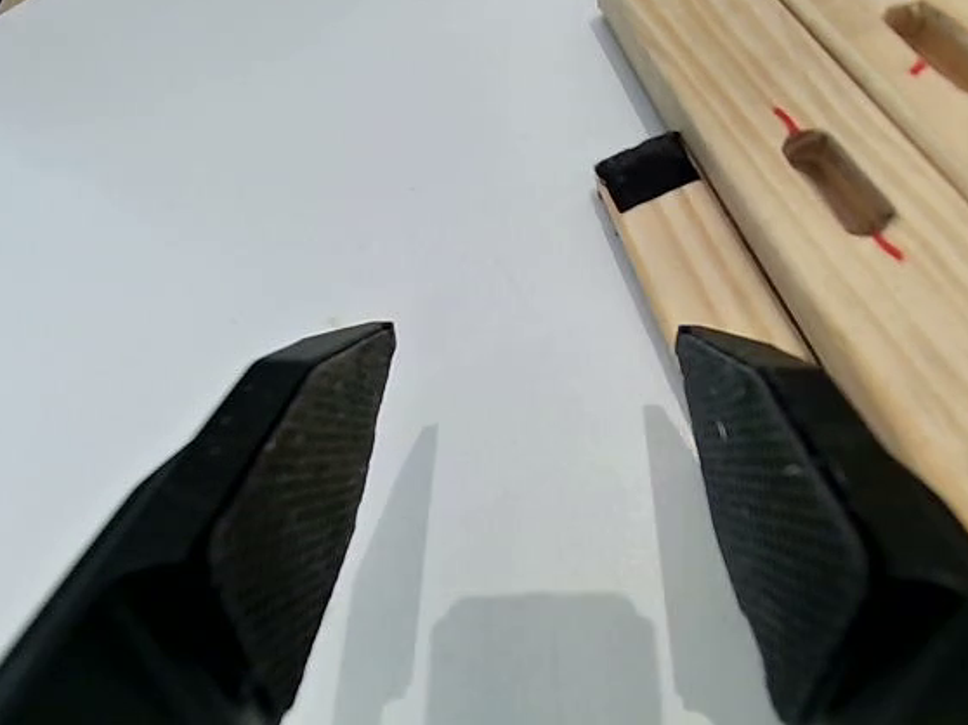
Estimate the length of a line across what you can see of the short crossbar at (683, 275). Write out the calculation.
True span ≈ 2.6 cm
Endpoints: (646, 299), (742, 240)
Span in the image = sqrt((742 - 646)^2 + (299 - 240)^2) = 113 px
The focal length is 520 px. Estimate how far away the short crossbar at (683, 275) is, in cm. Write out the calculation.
Distance = focal length * true span / span in the image = 520 * 2.6 / 113 = 12.0 cm
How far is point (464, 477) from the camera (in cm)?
13.2
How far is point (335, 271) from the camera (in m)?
0.175
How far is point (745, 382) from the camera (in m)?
0.072
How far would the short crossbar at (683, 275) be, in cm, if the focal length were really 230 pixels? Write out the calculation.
Distance = focal length * true span / span in the image = 230 * 2.6 / 113 = 5.3 cm
